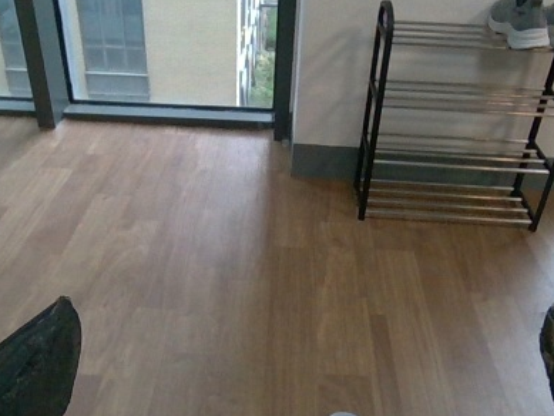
The distance between the lens and pixel (523, 205) is 1.4 m.
The distance between the lens and pixel (383, 24) is 1.3 m.
The distance between the lens and pixel (502, 153) is 1.5 m.
